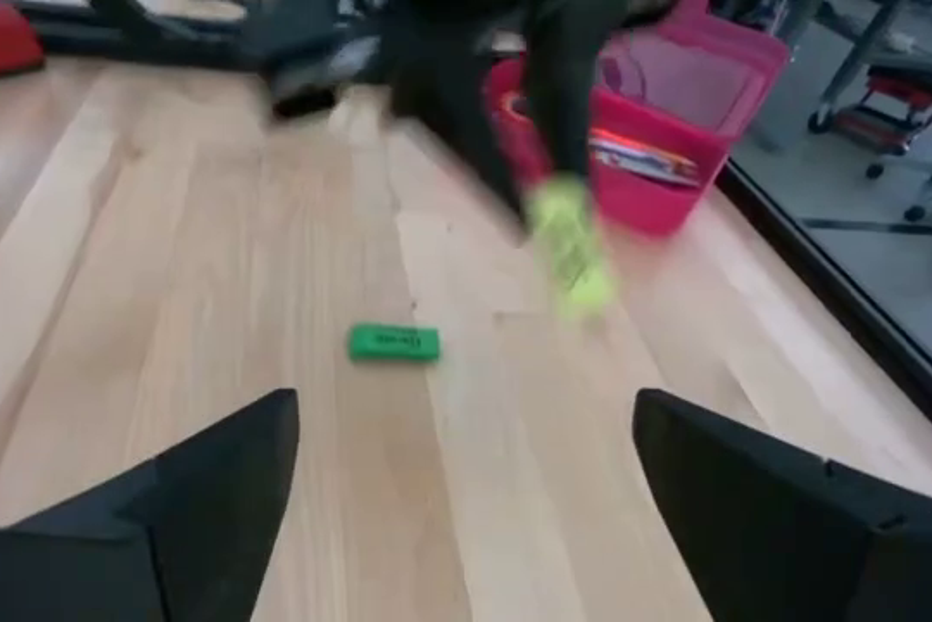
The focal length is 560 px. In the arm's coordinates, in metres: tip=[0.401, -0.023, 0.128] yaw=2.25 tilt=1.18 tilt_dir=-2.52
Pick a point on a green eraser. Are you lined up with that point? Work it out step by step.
Green eraser: at (394, 342)
Spot straight below the gripper: below the image
Error right in the image ≈ -0.003 m
Error up in the image ≈ 0.140 m
Image right, in the arm's axes = (cos(yaw), sin(yaw)) = (cos(2.25), sin(2.25)) = (-0.628, 0.778)
Image up, in the arm's axes = (-sin(yaw), cos(yaw)) = (-0.778, -0.628)
Move = error right × image right + error up × image up = -0.003 × (-0.628, 0.778) + 0.140 × (-0.778, -0.628) = (-0.107, -0.090) m
Target = tip + move = (0.401, -0.023) + (-0.107, -0.090) = (0.294, -0.113) m
Distance to move = √((-0.107)² + (-0.090)²) = 0.140 m
Lined up (within 0.02 m)? 0.140 ≥ 0.02, so no
